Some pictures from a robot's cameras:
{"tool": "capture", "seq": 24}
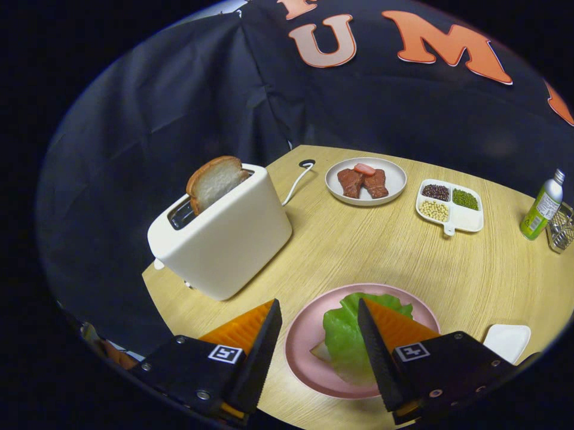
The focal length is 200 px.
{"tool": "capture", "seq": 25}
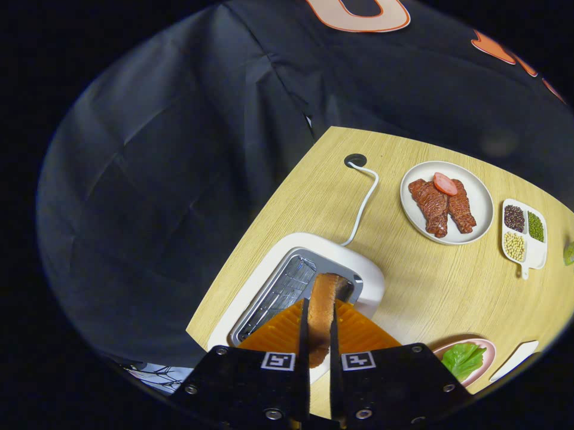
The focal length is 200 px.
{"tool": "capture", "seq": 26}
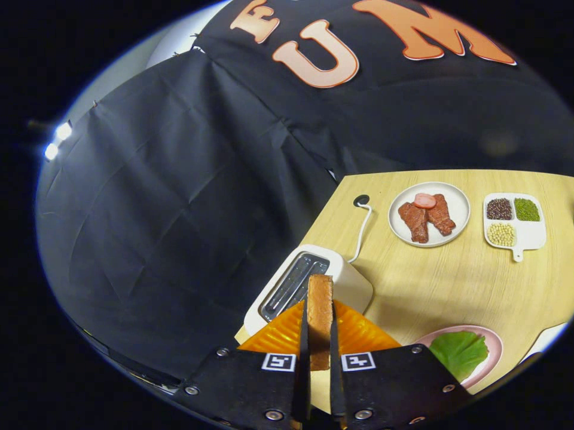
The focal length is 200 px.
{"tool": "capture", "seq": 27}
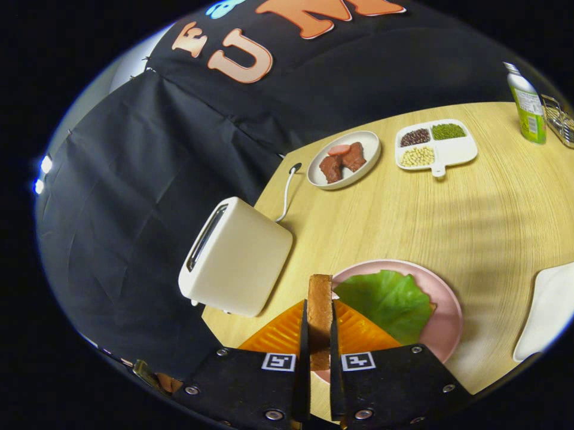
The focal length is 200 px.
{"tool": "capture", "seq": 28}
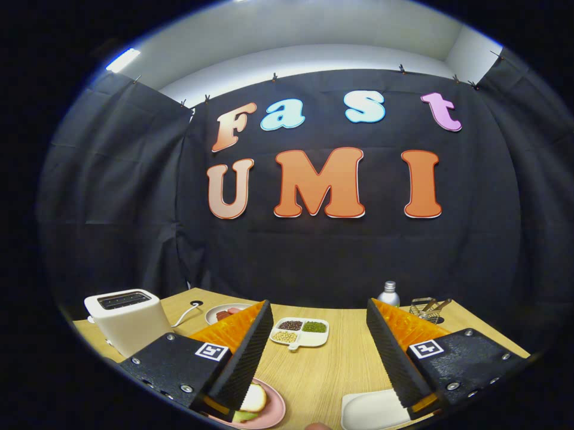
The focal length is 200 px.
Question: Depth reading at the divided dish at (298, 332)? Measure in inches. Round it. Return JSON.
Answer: {"result_in": 17}

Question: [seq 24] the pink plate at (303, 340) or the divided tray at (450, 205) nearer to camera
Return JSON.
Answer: {"result": "pink plate"}

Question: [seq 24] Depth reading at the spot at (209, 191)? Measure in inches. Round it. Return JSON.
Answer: {"result_in": 9}

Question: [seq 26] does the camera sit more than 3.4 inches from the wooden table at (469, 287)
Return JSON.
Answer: {"result": true}

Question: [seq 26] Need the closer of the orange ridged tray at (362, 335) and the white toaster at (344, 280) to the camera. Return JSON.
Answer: {"result": "orange ridged tray"}

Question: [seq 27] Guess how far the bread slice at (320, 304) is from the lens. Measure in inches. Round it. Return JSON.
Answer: {"result_in": 4}

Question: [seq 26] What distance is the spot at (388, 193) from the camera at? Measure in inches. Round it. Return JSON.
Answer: {"result_in": 21}

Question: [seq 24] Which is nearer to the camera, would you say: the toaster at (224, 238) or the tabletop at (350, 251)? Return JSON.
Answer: {"result": "toaster"}

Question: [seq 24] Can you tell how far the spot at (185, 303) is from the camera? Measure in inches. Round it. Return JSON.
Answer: {"result_in": 13}

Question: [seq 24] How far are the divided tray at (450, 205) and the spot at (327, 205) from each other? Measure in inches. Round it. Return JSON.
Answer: {"result_in": 11}

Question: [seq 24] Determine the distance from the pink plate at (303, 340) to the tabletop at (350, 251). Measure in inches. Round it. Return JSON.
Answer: {"result_in": 7}

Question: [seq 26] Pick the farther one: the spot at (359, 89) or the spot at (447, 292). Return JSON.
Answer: {"result": "spot at (359, 89)"}

